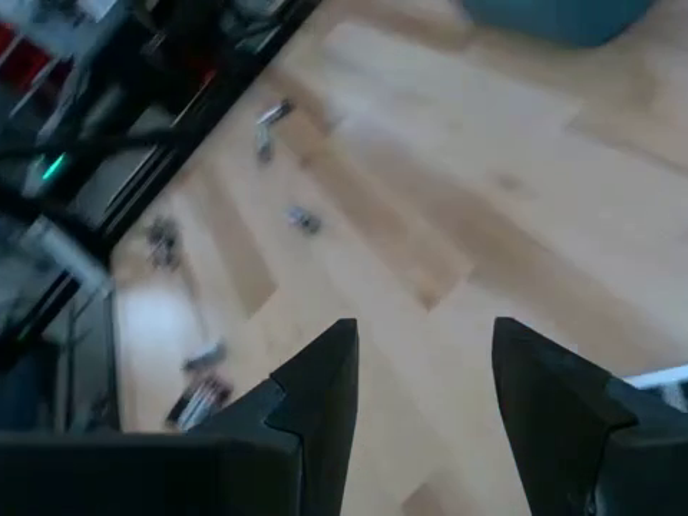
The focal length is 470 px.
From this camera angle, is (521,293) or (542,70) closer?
(521,293)

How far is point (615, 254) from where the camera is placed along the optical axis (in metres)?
0.247

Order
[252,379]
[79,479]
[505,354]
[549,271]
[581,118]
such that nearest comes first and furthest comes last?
1. [79,479]
2. [505,354]
3. [549,271]
4. [581,118]
5. [252,379]

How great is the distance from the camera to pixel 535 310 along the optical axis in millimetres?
263

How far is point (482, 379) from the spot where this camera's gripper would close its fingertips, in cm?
17.6

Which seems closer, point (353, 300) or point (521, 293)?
point (521, 293)

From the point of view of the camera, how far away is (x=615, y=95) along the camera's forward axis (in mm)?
294

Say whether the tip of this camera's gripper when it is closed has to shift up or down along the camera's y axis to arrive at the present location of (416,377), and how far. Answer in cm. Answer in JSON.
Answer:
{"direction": "down", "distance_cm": 5.7}

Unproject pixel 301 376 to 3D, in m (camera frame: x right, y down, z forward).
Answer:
(-0.007, 0.019, 0.076)

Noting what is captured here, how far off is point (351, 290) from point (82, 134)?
935 millimetres

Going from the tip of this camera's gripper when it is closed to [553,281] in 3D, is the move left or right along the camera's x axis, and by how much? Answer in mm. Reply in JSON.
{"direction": "right", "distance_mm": 104}

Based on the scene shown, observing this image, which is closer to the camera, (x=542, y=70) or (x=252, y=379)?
(x=542, y=70)

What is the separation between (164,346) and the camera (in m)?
0.523

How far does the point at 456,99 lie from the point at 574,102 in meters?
0.109

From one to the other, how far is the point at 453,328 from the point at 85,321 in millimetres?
603

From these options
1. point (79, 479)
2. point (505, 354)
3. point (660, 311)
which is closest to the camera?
point (79, 479)

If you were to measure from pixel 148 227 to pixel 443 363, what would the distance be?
1.850ft

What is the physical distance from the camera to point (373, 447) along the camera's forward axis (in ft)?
0.952

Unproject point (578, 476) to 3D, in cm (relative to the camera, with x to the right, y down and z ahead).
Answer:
(3.4, 3.1, 6.4)

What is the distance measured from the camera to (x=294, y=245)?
1.484ft

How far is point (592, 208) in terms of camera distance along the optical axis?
0.268 metres

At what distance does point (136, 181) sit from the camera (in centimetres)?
79.6

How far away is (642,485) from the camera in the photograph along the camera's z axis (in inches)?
1.96

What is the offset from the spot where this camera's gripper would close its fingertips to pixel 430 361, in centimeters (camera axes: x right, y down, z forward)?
(3.7, 4.7, 18.5)

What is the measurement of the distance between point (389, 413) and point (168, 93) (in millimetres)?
999

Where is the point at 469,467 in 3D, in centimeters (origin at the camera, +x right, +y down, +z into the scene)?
(6.8, 11.4, 24.6)

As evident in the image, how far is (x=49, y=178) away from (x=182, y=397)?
880 millimetres
